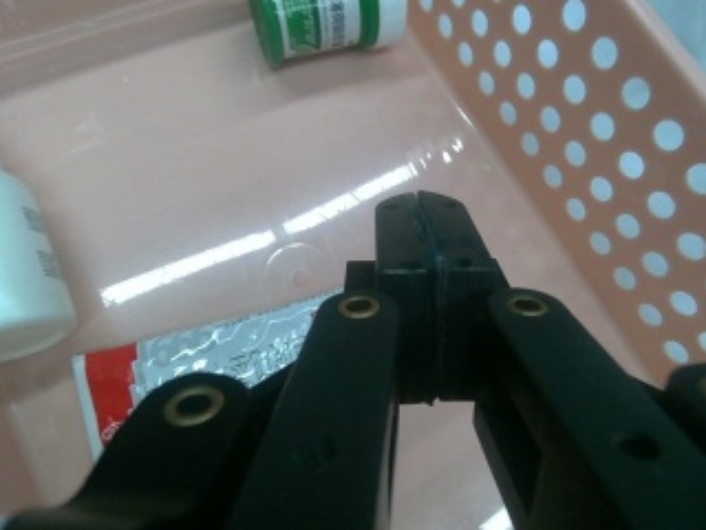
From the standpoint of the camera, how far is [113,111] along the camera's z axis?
187 millimetres

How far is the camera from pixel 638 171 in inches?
5.46

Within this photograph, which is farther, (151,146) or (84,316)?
(151,146)

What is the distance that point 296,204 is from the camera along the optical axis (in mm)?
183

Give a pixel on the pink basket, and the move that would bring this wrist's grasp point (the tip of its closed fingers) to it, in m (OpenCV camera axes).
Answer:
[632, 166], offset (0.072, -0.026, 0.033)

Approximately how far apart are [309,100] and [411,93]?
0.141 ft

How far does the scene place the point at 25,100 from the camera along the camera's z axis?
0.606 feet

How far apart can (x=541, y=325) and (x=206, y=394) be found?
48mm

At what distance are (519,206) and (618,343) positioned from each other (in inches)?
2.58

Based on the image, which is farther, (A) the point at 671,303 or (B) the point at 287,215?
(B) the point at 287,215

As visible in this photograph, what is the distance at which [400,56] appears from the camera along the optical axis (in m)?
0.21

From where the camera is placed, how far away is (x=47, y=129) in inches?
7.17

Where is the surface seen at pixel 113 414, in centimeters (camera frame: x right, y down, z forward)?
(-7.3, 4.5, 15.2)

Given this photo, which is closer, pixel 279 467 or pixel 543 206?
pixel 279 467

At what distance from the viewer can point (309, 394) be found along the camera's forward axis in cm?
5.8

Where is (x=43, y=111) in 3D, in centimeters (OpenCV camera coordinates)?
(-11.3, -5.6, 18.4)

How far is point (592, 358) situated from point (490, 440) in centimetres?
2.5

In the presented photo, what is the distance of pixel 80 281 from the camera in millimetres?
167
